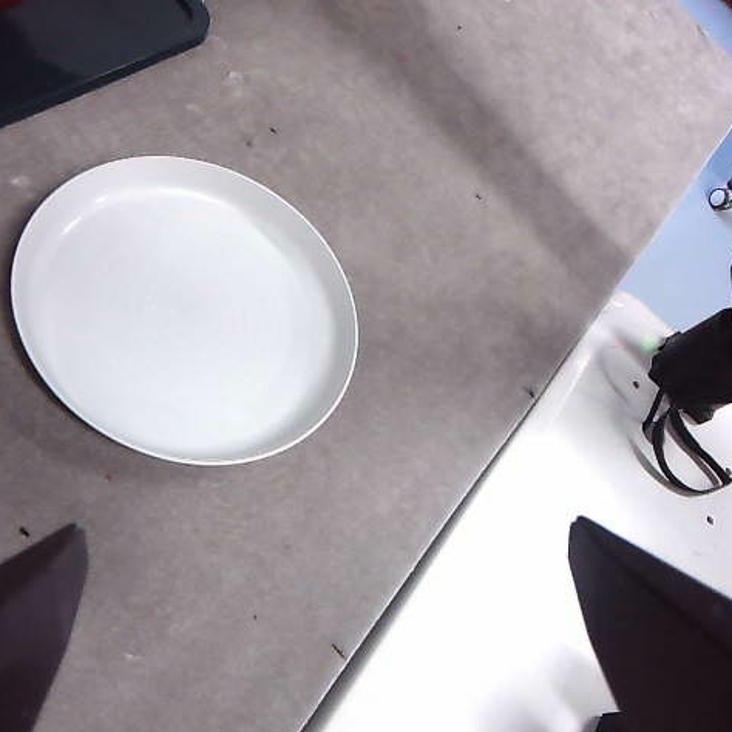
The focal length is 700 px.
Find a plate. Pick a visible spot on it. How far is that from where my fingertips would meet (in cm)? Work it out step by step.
Where the fingertips would meet: pixel (335, 540), depth ≈ 12.3 cm
Plate: pixel (183, 308), depth ≈ 39.0 cm
Ahead = object depth − fingertip depth = 39.0 − 12.3 = 26.7 cm
Right of the fingertips ≈ -8.3 cm
Down from the fingertips ≈ -6.5 cm
Straight-line distance = √(ahead² + right² + down²) = √(26.7² + (-8.3)² + (-6.5)²) = 28.7 cm
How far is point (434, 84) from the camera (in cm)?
57.9
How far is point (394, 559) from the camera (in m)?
0.385
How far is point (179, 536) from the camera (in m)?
0.342
